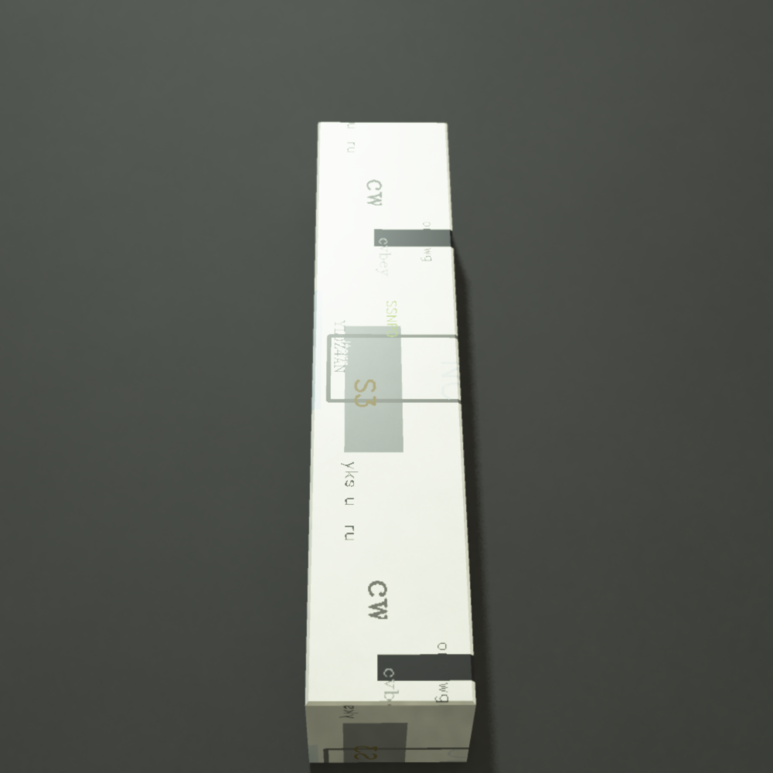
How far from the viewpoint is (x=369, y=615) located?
14.16 inches

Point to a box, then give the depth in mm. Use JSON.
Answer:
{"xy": [386, 457], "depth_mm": 387}

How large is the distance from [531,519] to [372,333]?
0.071 meters

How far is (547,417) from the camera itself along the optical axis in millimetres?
442

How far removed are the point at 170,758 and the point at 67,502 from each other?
8.5 cm

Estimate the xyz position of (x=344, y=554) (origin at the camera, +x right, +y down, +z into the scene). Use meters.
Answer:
(-0.011, 0.043, 0.370)

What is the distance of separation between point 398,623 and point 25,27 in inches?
11.72

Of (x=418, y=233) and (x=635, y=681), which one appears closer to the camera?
(x=635, y=681)

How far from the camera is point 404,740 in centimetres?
36.5

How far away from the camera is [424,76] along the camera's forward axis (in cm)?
52.8

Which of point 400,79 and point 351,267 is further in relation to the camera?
point 400,79

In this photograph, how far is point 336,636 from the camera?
356 mm

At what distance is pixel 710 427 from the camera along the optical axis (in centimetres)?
44.0

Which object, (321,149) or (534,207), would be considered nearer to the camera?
(321,149)

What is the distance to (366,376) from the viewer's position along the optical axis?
0.402 m

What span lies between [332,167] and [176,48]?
0.120m

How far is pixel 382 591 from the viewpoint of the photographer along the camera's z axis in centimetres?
36.4

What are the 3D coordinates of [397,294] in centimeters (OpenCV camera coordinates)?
(0.3, -2.7, 41.9)
